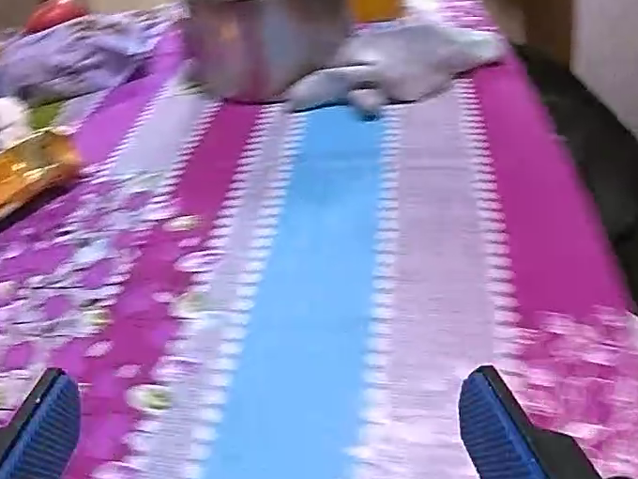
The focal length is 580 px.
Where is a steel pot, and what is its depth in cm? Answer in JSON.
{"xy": [264, 31], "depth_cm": 39.9}
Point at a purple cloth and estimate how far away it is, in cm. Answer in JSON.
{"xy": [95, 50], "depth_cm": 50.2}
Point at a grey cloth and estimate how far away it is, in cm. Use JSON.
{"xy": [404, 69], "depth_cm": 38.8}
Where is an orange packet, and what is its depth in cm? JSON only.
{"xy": [10, 172], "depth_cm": 36.9}
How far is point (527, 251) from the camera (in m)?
0.27
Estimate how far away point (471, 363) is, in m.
0.22
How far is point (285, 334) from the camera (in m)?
0.25
